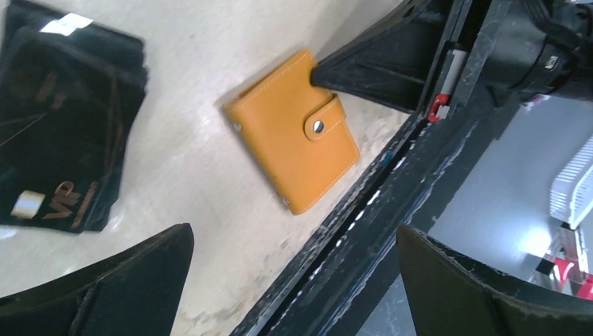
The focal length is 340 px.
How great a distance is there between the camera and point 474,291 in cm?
7.7

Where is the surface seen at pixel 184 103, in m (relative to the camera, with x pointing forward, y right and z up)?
(0.219, -0.071, 0.040)

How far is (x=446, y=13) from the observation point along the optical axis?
19.9cm

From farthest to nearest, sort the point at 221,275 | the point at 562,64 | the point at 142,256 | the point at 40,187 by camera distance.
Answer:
the point at 221,275 → the point at 562,64 → the point at 40,187 → the point at 142,256

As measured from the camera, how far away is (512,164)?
0.485 metres

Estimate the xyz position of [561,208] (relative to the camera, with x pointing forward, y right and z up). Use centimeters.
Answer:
(59.4, 48.2, -7.3)

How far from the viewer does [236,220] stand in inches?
10.26

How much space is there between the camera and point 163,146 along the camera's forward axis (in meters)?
0.218

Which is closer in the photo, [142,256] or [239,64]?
[142,256]

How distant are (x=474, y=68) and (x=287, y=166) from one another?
139mm

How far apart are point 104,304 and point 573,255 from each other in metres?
0.948

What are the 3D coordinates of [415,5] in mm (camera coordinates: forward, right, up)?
(204, 72, 98)

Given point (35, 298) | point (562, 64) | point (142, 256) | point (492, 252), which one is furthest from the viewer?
point (492, 252)

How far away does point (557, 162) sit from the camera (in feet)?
1.919

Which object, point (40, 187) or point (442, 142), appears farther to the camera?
point (442, 142)

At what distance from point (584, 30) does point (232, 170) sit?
0.773 ft

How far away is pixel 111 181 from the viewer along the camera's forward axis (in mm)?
186

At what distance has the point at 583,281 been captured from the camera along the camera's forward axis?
80.1 cm

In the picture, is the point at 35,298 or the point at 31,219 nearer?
the point at 35,298

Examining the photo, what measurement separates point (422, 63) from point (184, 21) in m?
0.153

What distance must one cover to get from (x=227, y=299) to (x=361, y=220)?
14.5 centimetres

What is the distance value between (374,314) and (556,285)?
0.556 meters

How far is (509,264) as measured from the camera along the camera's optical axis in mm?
576
